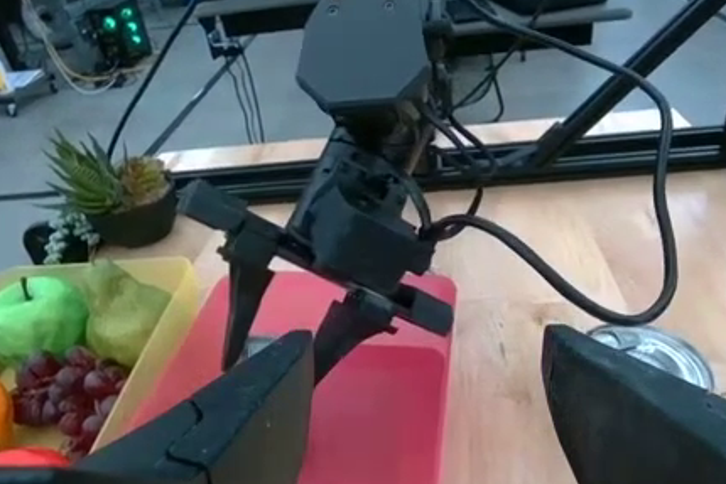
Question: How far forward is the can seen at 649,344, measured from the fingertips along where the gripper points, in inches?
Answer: 8.8 in.

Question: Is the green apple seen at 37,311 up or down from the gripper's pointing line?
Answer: Down.

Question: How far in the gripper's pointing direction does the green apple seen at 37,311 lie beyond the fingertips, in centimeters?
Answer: 28.3 cm.

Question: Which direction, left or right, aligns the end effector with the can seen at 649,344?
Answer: Right.

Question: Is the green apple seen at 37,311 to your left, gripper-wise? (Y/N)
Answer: Y.

